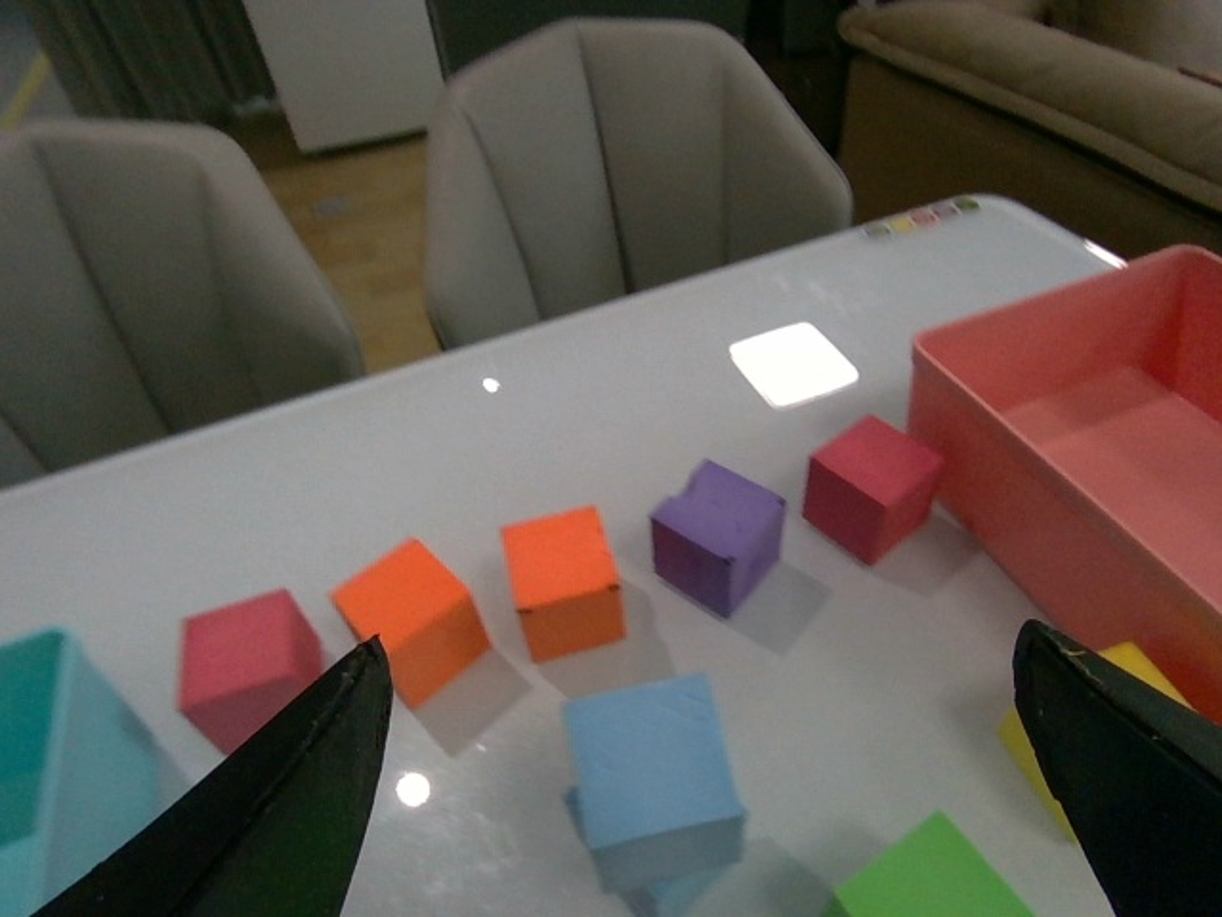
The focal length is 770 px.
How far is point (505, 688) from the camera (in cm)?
44.8
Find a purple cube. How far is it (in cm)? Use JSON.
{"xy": [718, 530], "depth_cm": 43.9}
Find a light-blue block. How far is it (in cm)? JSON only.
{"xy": [659, 812], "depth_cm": 28.5}
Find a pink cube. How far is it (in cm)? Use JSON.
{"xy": [252, 650], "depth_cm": 40.3}
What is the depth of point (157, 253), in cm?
72.5
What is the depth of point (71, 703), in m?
0.350
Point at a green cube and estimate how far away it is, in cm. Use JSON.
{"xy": [930, 877], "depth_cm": 30.2}
